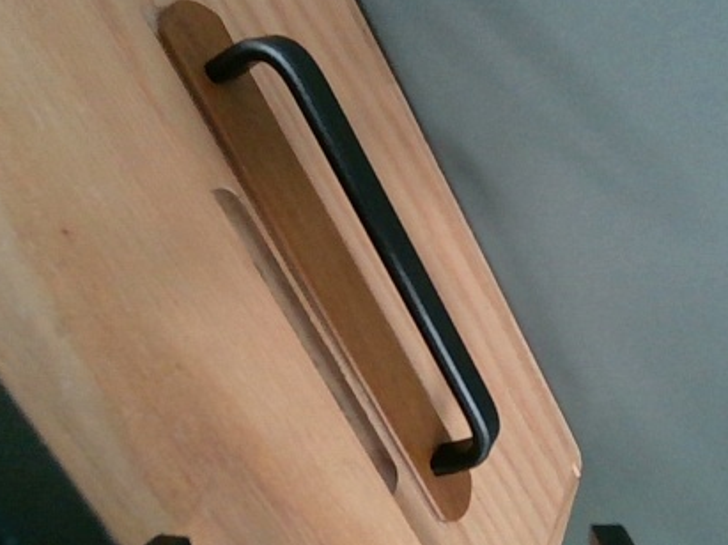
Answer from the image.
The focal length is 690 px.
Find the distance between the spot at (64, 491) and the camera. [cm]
8.8 cm
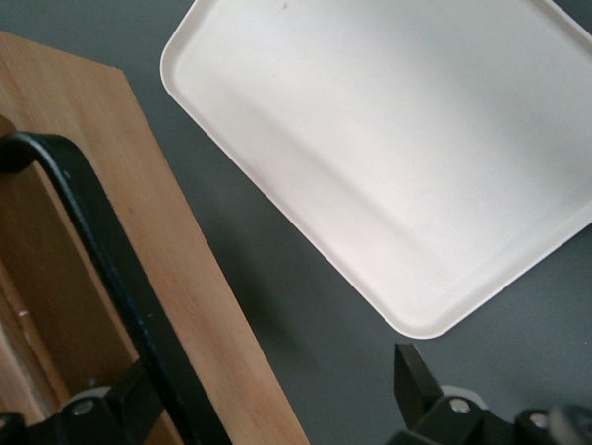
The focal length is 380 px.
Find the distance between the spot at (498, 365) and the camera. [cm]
34.6 cm
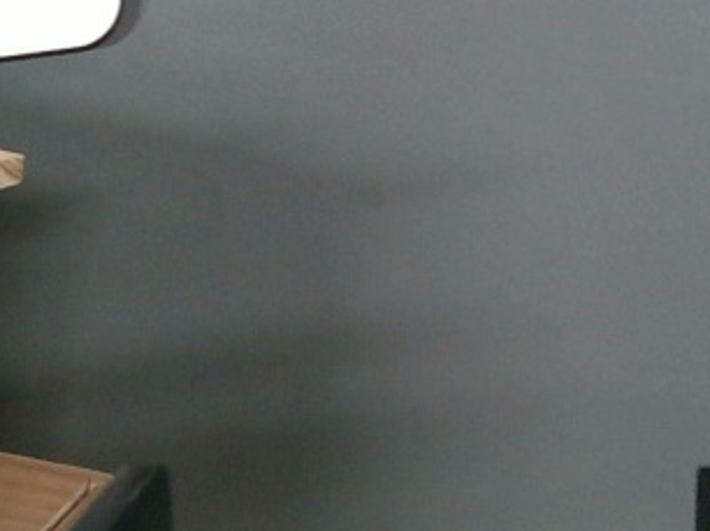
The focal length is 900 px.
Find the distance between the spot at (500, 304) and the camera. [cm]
62.5 cm
